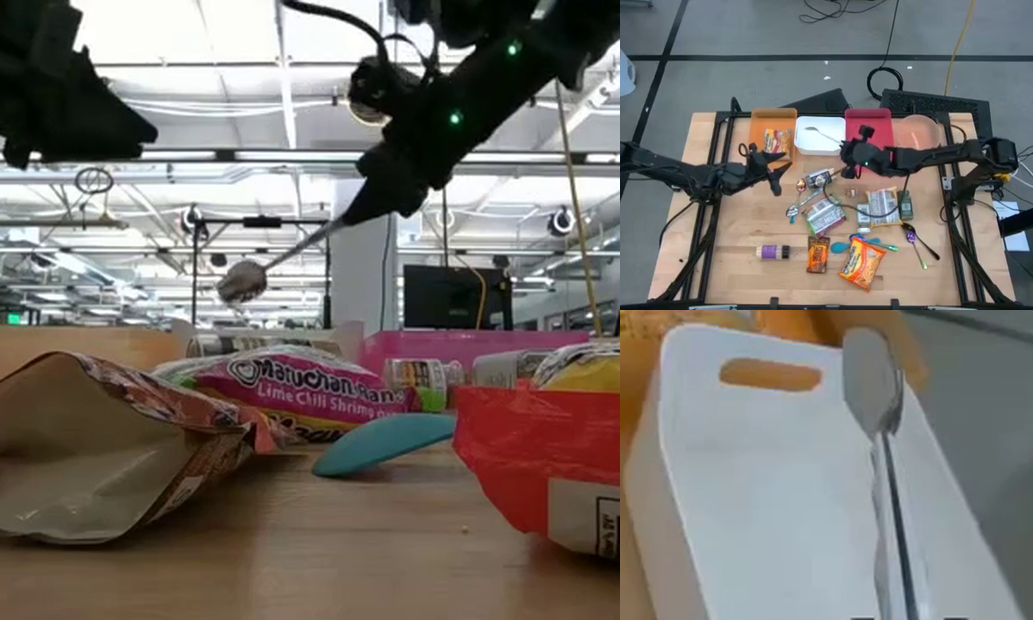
Out of pixel x=884, y=479 and pixel x=828, y=541, the one further from the camera is pixel x=828, y=541.
Out of pixel x=805, y=524 and pixel x=1005, y=526, the one further from the camera is pixel x=1005, y=526.
Out of pixel x=1005, y=340 and pixel x=735, y=366, the one further from the camera is pixel x=1005, y=340.
The camera depth at pixel x=808, y=512 is 354 mm.
The estimated distance from pixel x=735, y=366 to pixel x=808, y=512 is 94 mm.
Taking depth into account, pixel x=1005, y=526 and pixel x=1005, y=340 are 1141 mm apart.
From pixel x=805, y=524 to pixel x=828, y=541 it is 16 mm.
